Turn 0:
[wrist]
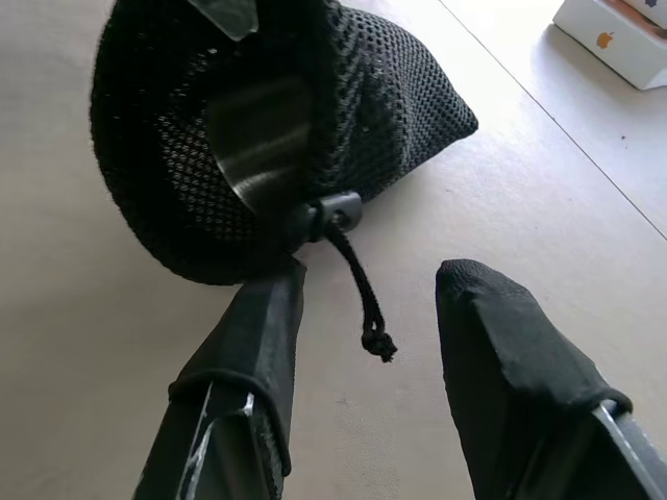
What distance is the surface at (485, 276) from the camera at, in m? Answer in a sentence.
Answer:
Its depth is about 0.075 meters.
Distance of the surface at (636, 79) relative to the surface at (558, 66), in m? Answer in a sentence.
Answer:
It's about 0.058 meters.
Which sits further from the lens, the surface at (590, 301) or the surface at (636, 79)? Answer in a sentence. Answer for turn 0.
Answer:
The surface at (636, 79) lies farther out.
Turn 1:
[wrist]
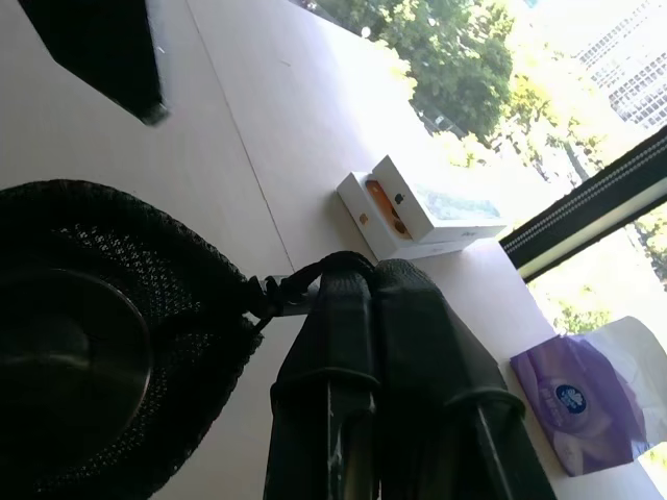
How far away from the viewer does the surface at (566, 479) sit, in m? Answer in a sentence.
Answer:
Its depth is about 0.389 meters.
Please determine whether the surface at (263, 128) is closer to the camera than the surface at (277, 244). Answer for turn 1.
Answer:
no
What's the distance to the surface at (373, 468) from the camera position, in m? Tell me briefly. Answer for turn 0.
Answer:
Roughly 0.121 meters from the viewpoint.
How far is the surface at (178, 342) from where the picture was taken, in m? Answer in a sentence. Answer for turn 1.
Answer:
It's about 0.147 meters away.
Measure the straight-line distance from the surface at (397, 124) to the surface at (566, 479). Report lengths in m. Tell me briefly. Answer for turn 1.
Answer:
About 0.501 meters, straight-line.
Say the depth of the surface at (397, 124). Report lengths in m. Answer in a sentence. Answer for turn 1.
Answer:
It's about 0.649 meters away.
